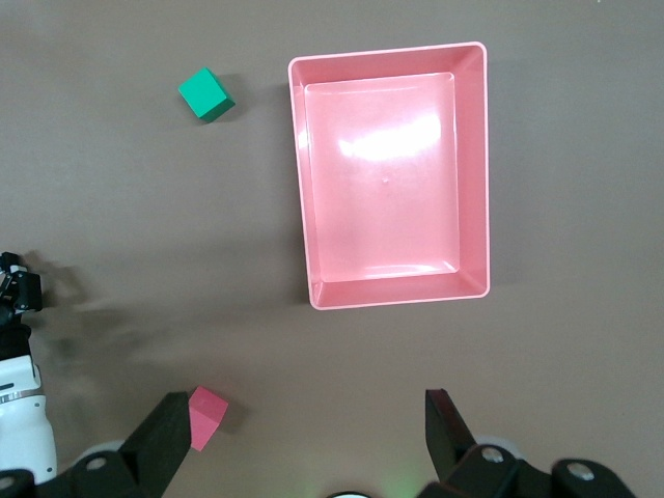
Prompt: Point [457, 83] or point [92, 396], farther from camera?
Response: Comparing point [457, 83] with point [92, 396], the object at greater depth is point [92, 396].

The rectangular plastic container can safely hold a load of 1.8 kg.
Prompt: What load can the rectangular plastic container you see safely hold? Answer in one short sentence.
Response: It can safely hold a load of 1.8 kg.

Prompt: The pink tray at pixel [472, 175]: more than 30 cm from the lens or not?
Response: yep

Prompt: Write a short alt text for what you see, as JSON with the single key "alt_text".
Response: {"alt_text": "Overhead view of an empty pink bin and two small colored blocks, with dark gripper fingers at the bottom edge"}

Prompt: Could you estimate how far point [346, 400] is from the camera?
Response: The z-distance from the camera to point [346, 400] is 67.2 cm.

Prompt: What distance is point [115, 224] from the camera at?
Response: The distance between the lens and point [115, 224] is 62.1 cm.

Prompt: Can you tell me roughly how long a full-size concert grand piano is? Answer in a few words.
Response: About 2.7 metres

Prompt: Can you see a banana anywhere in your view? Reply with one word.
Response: No

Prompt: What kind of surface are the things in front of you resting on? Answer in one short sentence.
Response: They are resting on a plain, smooth grey surface.

